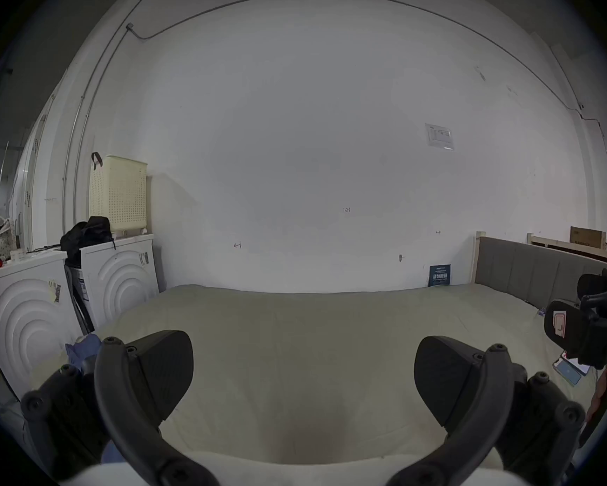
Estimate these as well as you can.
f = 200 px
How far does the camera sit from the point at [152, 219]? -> 116.9 cm
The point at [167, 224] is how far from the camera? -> 116.8 cm
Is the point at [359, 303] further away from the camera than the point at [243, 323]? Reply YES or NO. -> YES
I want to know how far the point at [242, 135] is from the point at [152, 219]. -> 87.5 cm
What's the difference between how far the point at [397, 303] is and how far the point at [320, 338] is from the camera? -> 24.3 cm
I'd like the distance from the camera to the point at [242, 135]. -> 106.4 cm
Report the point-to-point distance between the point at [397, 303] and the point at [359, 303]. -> 19.3 cm
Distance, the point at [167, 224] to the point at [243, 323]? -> 93.9 cm
